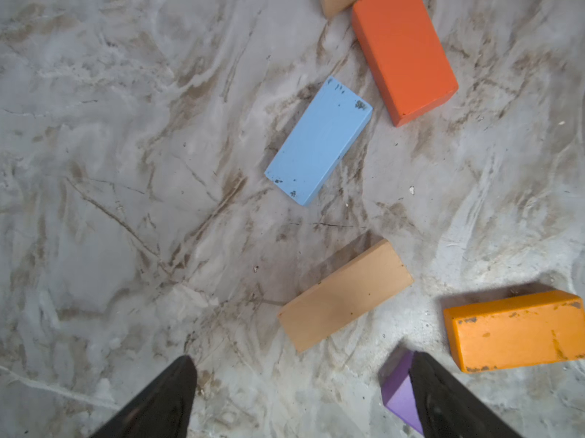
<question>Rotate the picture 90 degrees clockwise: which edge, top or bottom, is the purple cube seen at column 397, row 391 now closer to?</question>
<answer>bottom</answer>
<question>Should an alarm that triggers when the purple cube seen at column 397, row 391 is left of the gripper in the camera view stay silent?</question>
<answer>yes</answer>
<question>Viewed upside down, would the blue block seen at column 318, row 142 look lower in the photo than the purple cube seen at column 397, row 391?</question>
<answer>yes</answer>
